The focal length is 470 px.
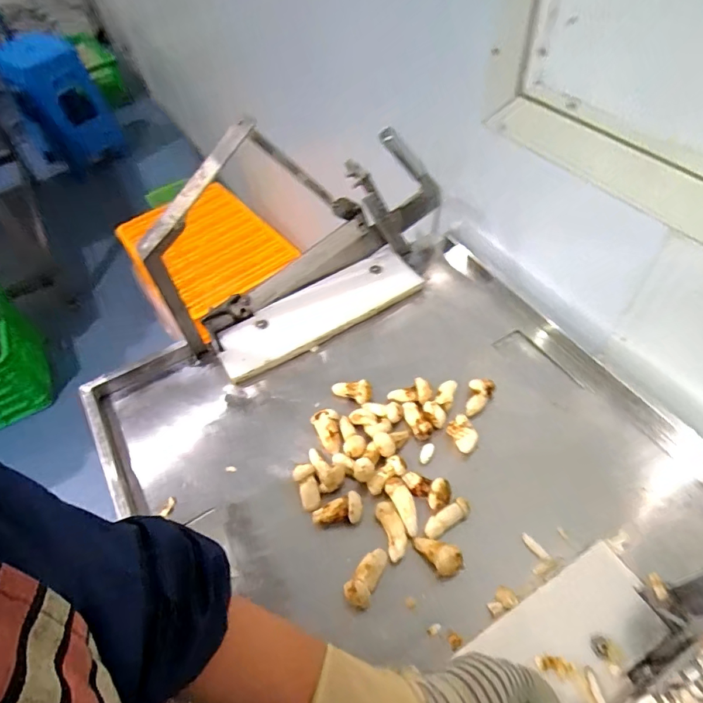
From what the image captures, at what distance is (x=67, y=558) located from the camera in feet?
0.787

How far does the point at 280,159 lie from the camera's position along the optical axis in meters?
0.526

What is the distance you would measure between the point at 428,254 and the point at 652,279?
1.192ft

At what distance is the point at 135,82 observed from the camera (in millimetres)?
2307

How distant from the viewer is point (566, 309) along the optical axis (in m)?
0.681

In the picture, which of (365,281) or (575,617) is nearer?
(575,617)

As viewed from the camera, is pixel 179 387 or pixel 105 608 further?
pixel 179 387

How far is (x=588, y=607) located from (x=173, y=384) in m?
0.544

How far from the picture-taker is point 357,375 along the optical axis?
636 millimetres

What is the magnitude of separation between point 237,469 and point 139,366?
0.202 metres

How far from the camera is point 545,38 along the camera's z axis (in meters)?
0.485

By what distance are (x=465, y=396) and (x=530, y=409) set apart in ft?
0.272

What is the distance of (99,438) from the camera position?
0.568m

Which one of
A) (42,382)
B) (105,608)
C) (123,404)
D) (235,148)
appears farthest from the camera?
(42,382)

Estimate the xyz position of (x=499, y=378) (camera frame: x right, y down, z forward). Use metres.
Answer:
(0.196, 0.035, 0.621)

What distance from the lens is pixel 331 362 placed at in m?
0.647

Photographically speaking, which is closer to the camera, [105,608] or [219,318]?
[105,608]

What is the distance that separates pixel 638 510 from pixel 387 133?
0.541 m

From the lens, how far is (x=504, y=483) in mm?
538

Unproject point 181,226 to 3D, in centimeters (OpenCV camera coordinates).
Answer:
(-19.0, -13.9, 52.2)

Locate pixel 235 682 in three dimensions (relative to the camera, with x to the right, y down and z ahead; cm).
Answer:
(-7.6, 21.6, 30.4)

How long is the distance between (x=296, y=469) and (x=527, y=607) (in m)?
0.273

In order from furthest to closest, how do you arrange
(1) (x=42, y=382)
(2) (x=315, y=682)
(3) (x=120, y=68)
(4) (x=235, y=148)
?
(3) (x=120, y=68), (1) (x=42, y=382), (4) (x=235, y=148), (2) (x=315, y=682)
